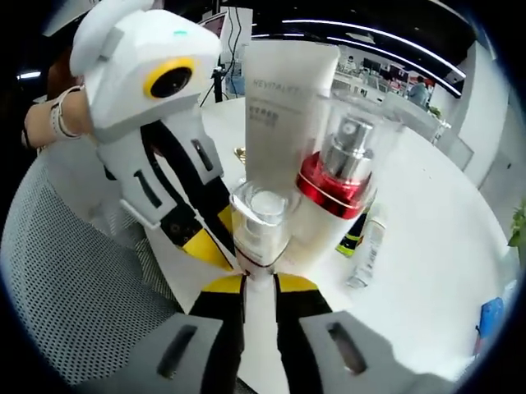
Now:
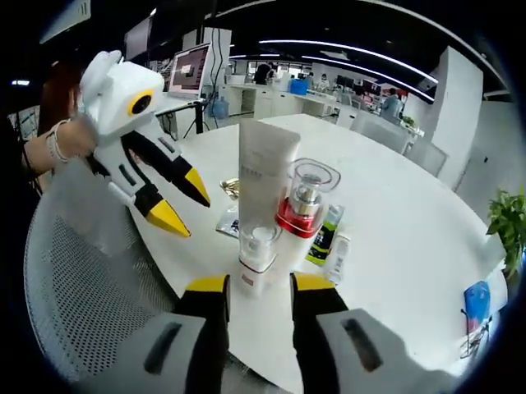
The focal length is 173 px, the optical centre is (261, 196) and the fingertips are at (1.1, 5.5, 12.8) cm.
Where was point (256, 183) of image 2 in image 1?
[269, 129]
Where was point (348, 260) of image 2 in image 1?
[381, 254]
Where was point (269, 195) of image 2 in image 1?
[288, 147]
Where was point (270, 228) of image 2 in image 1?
[282, 195]
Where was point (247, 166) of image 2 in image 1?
[256, 104]
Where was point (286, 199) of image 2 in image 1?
[315, 153]
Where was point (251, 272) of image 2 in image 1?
[251, 265]
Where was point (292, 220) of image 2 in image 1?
[324, 185]
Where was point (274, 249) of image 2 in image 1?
[287, 230]
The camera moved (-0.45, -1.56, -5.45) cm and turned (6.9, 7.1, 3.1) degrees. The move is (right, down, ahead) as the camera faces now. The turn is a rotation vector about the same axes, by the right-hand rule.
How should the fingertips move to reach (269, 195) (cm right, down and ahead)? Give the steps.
Match in image 1: (288, 147)
Lens distortion: small
Corrected for the turn = (288, 147) rotated by (-6.9, -7.1, -3.1) degrees = (264, 169)
Parallax in y = 169 - 195 = -26 px
Pixels from centre = 169 - 196 = -27 px
Depth = (focal length * move down - pixels from centre * move ahead) / parallax = (173 * (-1.56) - (-27) * (-5.45)) / (-26) = (-269.88 - 147.15) / (-26) = -417.03 / (-26) = 16.0 cm
Right of the camera = (x - centre x) * depth / focal length = (269 - 261) * 16.0 / 173 = 0.7 cm
Down from the camera = (y - centre y) * depth / focal length = (195 - 196) * 16.0 / 173 = -0.1 cm
Offset = (right, down, depth) - fingertips = (0.7, -0.1, 16.0) - (1.1, 5.5, 12.8) = (-0.4, -5.6, 3.2) cm
Would closing now pinch that exact spot? no
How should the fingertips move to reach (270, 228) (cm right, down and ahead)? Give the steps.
Match in image 1: (282, 195)
Lens distortion: small
Corrected for the turn = (282, 195) rotated by (-6.9, -7.1, -3.1) degrees = (261, 215)
Parallax in y = 215 - 228 = -13 px
Pixels from centre = 215 - 196 = 19 px
Depth = (focal length * move down - pixels from centre * move ahead) / parallax = (173 * (-1.56) - 19 * (-5.45)) / (-13) = (-269.88 - (-103.55)) / (-13) = -166.33 / (-13) = 12.8 cm
Right of the camera = (x - centre x) * depth / focal length = (270 - 261) * 12.8 / 173 = 0.7 cm
Down from the camera = (y - centre y) * depth / focal length = (228 - 196) * 12.8 / 173 = 2.4 cm
Offset = (right, down, depth) - fingertips = (0.7, 2.4, 12.8) - (1.1, 5.5, 12.8) = (-0.4, -3.1, 0.0) cm
Would closing now pinch that exact spot? no
